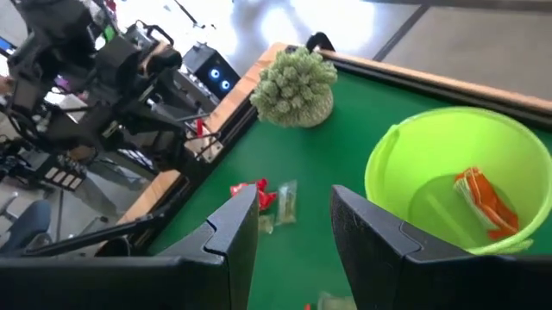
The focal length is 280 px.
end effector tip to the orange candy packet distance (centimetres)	29.2
